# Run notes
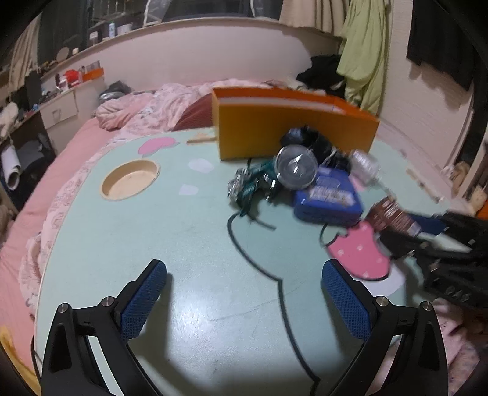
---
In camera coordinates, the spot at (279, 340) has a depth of 8.7cm.
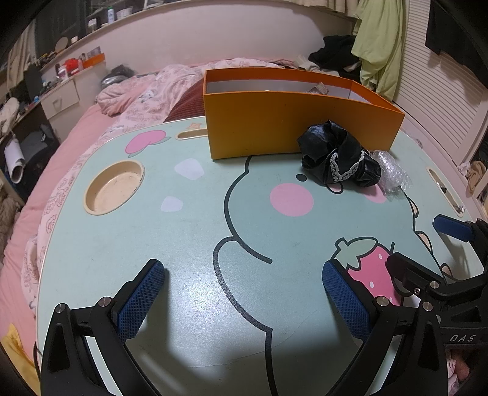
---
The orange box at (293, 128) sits 15.4cm from the camera.
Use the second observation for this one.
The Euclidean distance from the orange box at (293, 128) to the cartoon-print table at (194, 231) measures 11.9cm.
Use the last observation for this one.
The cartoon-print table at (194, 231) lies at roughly 12.7cm from the camera.
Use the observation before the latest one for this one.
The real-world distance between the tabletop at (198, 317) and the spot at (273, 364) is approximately 5.2cm.
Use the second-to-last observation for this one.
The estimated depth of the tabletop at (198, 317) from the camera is 9.6cm.
